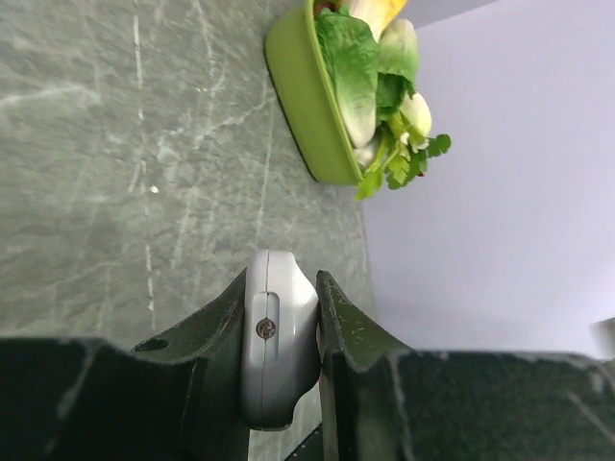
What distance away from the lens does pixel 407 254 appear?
81.0 cm

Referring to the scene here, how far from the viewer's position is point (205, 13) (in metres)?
0.374

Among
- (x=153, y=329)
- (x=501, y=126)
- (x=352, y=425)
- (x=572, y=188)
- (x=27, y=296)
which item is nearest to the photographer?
(x=352, y=425)

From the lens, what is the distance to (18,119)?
197 mm

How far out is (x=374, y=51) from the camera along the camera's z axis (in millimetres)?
442

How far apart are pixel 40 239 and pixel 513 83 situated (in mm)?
838

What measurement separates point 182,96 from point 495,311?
688 millimetres

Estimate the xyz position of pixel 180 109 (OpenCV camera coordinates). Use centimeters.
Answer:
(-10.7, -10.4, 31.7)

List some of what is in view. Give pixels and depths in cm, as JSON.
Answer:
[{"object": "remote", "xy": [279, 336], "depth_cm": 10.0}]

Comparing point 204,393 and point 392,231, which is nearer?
point 204,393

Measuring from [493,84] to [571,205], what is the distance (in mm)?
282

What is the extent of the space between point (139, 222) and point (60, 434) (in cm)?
24.7

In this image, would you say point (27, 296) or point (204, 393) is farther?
point (27, 296)

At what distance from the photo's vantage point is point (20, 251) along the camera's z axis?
0.188 meters

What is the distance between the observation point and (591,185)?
68.1cm

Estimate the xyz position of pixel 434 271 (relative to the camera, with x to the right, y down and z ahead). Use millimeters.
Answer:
(269, 80, 785)

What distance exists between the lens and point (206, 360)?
0.210 feet

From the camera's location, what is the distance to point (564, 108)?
70.5 centimetres
